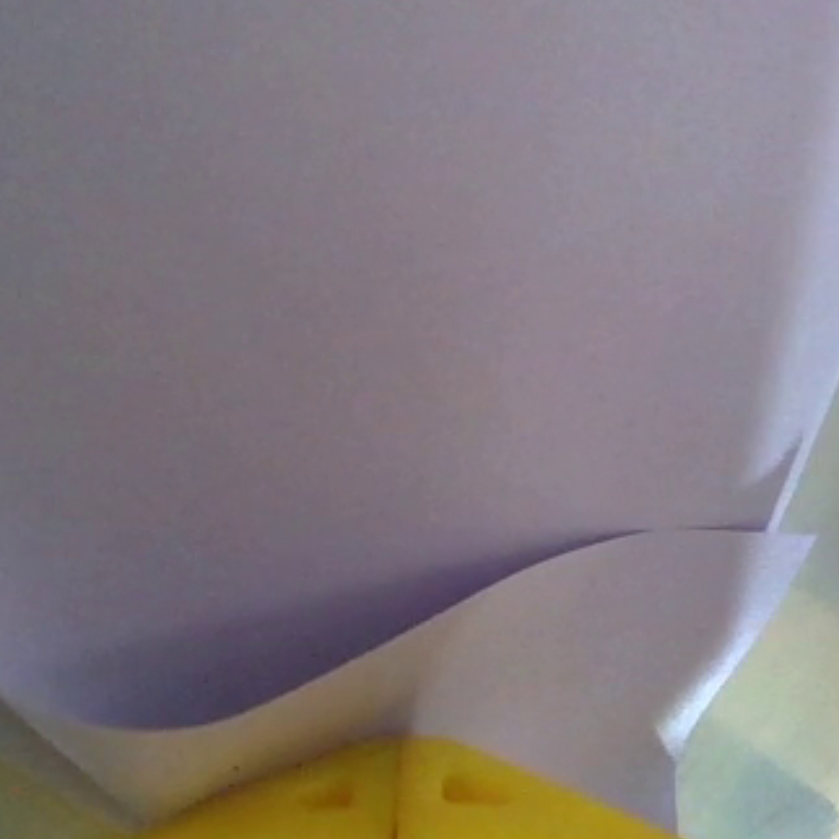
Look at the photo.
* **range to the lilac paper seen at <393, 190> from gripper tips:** 5.7 cm
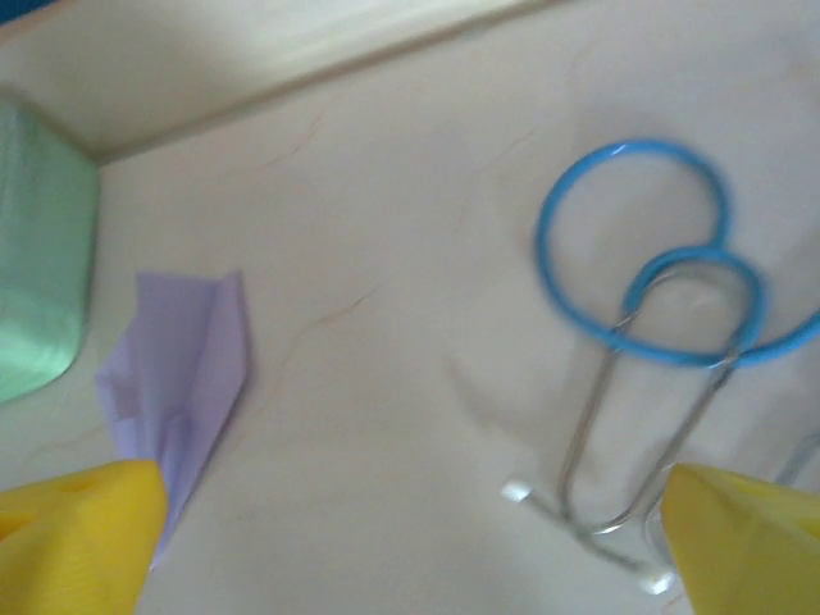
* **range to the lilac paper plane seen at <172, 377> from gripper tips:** 33.7 cm
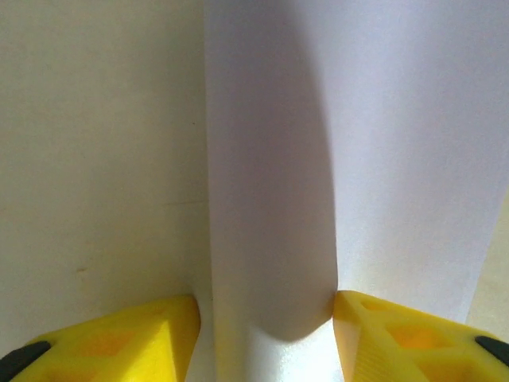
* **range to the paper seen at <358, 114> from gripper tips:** 6.1 cm
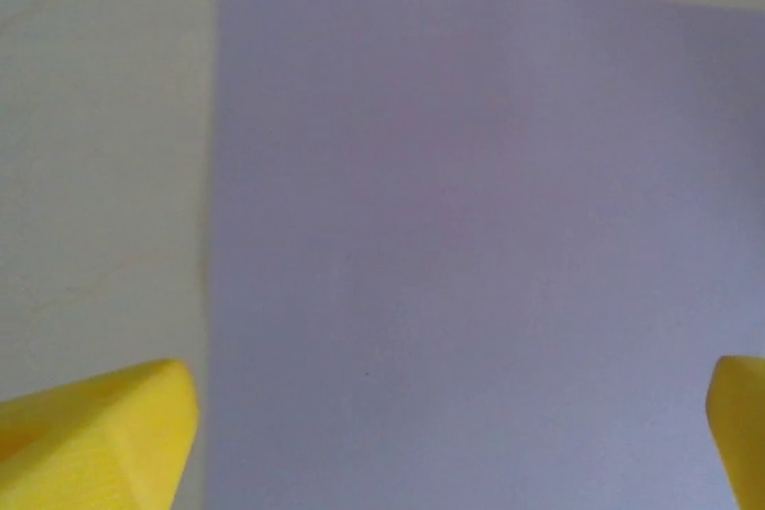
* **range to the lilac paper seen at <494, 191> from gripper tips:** 9.1 cm
